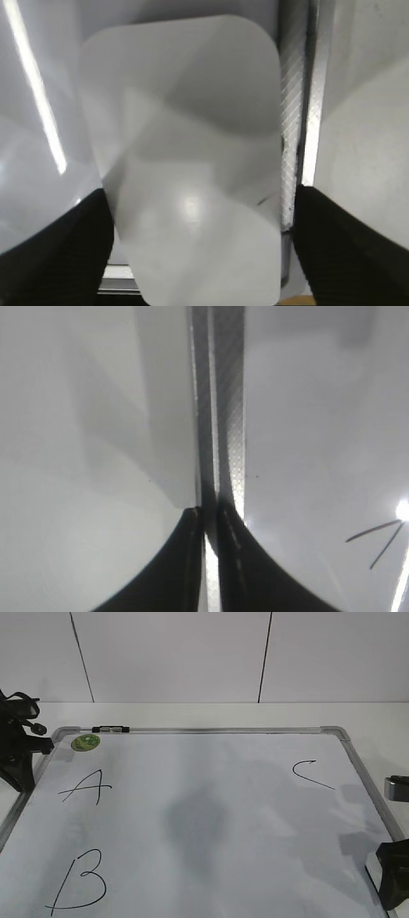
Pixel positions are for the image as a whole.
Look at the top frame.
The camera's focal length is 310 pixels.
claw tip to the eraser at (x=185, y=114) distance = 4.0 centimetres
